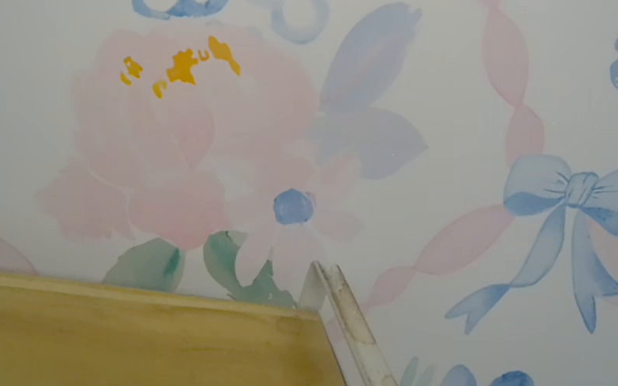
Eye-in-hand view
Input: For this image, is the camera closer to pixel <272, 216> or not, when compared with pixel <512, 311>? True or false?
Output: true
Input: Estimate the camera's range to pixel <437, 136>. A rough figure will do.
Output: roughly 0.39 metres
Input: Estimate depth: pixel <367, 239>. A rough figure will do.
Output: roughly 0.41 metres
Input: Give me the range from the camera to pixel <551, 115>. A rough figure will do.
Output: roughly 0.41 metres
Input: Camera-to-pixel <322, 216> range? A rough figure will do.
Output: roughly 0.40 metres
